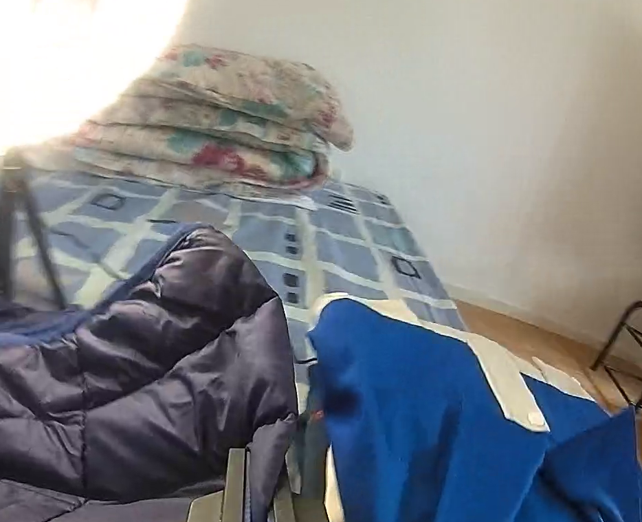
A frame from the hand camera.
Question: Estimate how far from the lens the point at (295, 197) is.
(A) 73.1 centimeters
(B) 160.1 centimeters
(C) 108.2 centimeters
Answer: C

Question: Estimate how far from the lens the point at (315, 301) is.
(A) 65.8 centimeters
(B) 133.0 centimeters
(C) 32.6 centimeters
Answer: A

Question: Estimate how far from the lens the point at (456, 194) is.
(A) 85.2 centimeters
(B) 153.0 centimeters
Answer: B

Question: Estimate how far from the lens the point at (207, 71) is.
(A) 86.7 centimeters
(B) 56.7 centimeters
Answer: A

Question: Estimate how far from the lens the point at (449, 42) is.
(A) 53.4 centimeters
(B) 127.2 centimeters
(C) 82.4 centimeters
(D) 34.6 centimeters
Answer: B

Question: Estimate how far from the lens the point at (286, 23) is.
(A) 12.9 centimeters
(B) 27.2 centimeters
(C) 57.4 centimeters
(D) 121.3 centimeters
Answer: D

